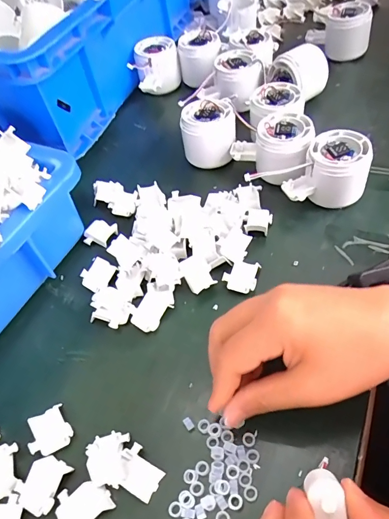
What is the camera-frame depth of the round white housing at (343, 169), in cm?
36.0
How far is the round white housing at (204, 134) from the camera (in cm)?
41.5
